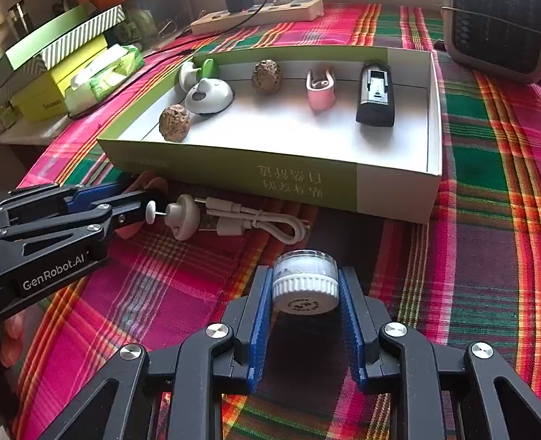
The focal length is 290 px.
Question: Guess how far the spot at pixel 283,297 is from the lens. Use cm.
Answer: 10.8 cm

Question: Guess how far the spot at pixel 510,184 is from the lens. Use cm.
Answer: 13.0 cm

Question: Guess how far the spot at pixel 165,235 is from the lens. Use cm.
Answer: 17.1 cm

Question: Guess how far the spot at pixel 201,127 is from the lens. Use cm.
Answer: 23.2 cm

Question: Guess how far the spot at pixel 117,145 is from the lens. Use cm.
Answer: 18.7 cm

Question: Guess how far the spot at pixel 414,153 is from the lens. Use cm.
Answer: 16.1 cm

Question: I want to know how far the spot at pixel 284,130 is from the camera. Use cm.
Answer: 20.3 cm

